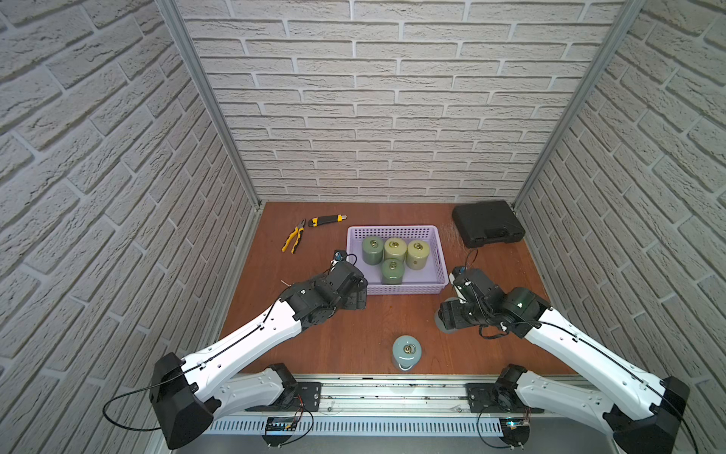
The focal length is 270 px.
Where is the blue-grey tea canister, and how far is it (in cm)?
(407, 350), 74.7 cm
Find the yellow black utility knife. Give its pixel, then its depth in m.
(315, 222), 1.136 m
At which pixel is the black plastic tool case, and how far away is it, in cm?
(478, 224), 108.1 cm
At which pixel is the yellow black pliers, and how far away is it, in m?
(298, 230), 1.109 m
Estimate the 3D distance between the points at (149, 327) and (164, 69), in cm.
66.1
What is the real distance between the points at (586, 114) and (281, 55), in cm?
96.1
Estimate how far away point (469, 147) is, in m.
1.05
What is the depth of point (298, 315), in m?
0.49
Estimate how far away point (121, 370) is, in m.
0.60
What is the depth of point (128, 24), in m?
0.61
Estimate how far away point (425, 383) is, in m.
0.80
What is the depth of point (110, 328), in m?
0.57
